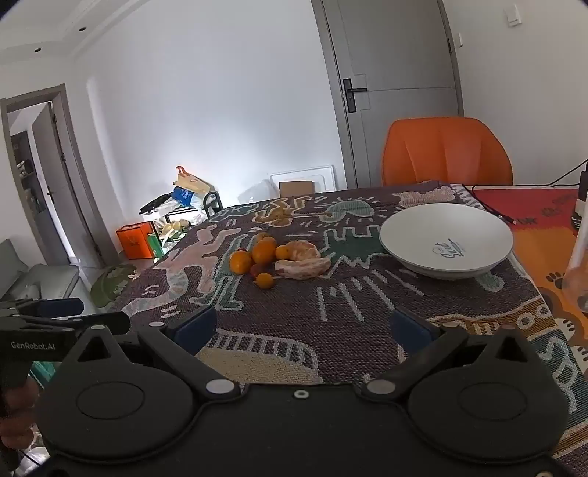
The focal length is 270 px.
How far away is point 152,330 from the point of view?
7.8cm

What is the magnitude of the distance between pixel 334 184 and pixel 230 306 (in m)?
1.659

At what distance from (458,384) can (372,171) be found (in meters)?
1.922

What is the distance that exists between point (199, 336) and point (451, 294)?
0.299 metres

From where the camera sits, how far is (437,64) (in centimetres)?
138.1

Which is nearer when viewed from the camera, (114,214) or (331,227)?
(331,227)

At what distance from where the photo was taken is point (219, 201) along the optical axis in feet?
7.121

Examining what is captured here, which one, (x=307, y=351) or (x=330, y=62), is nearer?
(x=307, y=351)

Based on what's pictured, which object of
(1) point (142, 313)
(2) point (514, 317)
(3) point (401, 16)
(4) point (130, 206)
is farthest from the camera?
(4) point (130, 206)

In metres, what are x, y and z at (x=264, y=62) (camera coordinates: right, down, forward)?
(-0.260, -1.253, 1.601)

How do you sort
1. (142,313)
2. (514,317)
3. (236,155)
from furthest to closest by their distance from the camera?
(236,155) > (142,313) > (514,317)

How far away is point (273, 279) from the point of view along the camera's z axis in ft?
1.374

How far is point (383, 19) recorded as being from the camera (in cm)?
130.3

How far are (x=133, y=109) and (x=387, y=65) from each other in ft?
6.960

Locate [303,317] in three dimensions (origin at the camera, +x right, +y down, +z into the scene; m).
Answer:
(0.002, 0.093, 0.328)

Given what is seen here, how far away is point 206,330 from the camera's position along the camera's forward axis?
0.371ft

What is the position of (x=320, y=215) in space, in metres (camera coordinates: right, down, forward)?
(0.041, -0.057, 0.592)

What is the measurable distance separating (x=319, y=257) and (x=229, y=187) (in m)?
1.844

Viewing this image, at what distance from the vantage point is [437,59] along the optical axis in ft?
4.481

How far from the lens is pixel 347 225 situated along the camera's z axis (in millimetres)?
530

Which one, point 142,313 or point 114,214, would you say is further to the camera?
point 114,214

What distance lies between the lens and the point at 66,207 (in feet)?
7.274

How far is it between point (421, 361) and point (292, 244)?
0.408m
